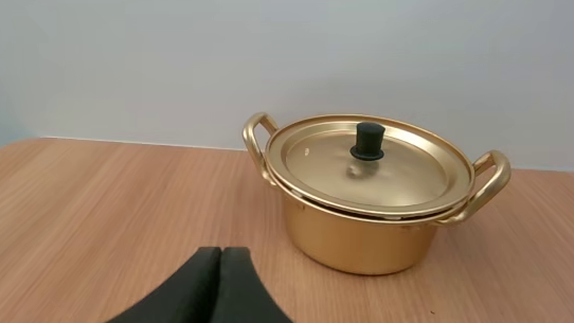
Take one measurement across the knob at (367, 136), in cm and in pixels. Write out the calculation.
Physical span ≈ 3.1 cm
Opposite edges: (367, 160), (368, 122)
Apparent span = √((368 - 367)² + (160 - 122)²) = 38 px
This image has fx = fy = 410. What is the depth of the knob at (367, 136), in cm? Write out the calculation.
Depth = focal length · physical span / apparent span = 410 · 3.1 / 38 = 33.4 cm
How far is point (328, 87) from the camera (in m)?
0.459
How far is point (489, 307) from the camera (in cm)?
29.9
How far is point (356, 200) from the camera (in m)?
0.287
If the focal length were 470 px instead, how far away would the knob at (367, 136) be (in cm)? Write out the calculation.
Depth = focal length · physical span / apparent span = 470 · 3.1 / 38 = 38.3 cm
